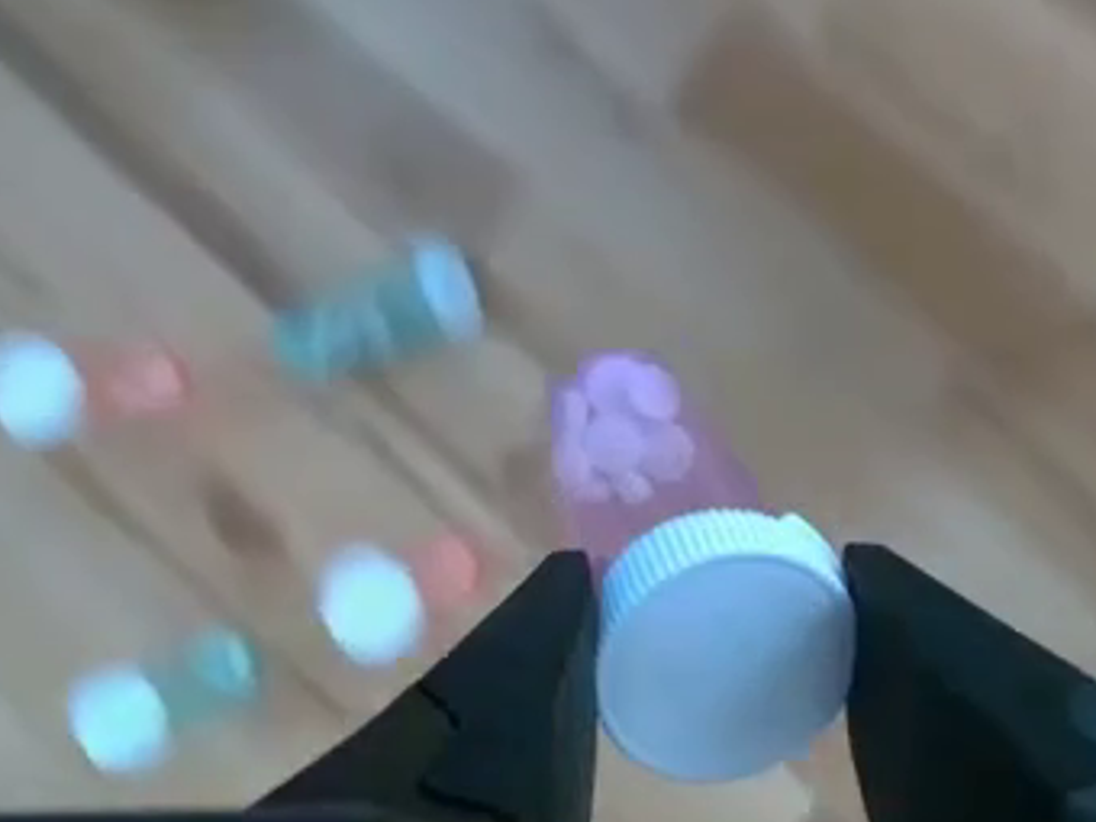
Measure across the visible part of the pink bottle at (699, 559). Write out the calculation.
Physical size ≈ 2.1 cm
Edge pixels: (598, 580), (819, 536)
Size in pixels = √((819 - 598)² + (580 - 536)²) = 225 px
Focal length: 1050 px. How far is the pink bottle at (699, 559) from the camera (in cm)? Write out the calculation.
Depth = focal length × physical size / size in pixels = 1050 × 2.1 / 225 = 9.8 cm
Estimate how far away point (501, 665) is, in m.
0.077
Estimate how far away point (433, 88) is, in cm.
33.2
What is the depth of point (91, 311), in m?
0.361
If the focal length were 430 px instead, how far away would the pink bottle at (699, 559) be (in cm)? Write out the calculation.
Depth = focal length × physical size / size in pixels = 430 × 2.1 / 225 = 4.0 cm
